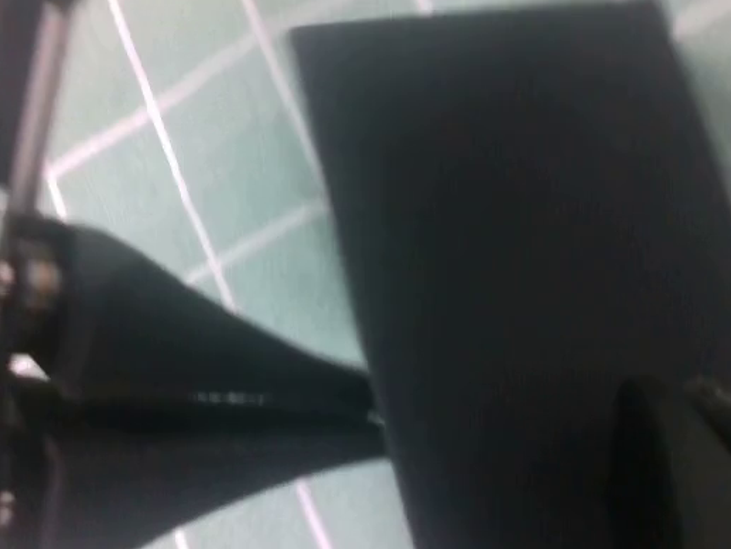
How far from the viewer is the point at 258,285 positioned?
9.05 inches

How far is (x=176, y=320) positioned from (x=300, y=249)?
3.40 inches

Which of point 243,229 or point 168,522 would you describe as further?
point 243,229

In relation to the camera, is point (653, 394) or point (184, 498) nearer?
point (653, 394)

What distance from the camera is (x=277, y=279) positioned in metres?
0.23

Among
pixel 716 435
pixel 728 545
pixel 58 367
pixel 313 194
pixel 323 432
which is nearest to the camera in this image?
pixel 728 545

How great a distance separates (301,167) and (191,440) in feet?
0.34

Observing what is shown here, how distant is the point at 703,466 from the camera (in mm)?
91

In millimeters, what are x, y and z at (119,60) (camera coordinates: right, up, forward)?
(-72, 63, 253)

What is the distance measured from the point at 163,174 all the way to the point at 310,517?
0.339ft

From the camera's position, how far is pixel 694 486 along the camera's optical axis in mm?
87

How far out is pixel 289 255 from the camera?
0.23 m

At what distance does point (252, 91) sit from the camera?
235 millimetres

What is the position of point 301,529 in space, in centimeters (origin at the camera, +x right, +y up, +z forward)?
(-1.6, -6.6, 22.0)

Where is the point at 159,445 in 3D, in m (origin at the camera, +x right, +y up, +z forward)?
(-0.033, -0.028, 0.138)

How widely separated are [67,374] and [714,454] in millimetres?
93

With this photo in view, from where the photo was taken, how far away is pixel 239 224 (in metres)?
0.23

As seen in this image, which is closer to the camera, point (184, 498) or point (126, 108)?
point (184, 498)

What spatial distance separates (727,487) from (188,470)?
0.284 feet

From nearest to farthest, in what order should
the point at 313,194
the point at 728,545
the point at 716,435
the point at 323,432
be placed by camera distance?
the point at 728,545 < the point at 716,435 < the point at 323,432 < the point at 313,194

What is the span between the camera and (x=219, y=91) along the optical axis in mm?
238

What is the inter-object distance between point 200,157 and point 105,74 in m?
0.04

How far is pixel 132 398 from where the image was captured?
0.14 metres
